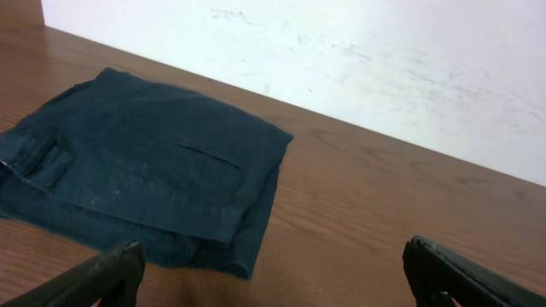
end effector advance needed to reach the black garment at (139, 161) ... 17 centimetres
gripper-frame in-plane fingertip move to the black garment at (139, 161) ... left 13 centimetres, then down 5 centimetres
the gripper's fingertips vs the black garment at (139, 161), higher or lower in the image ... lower
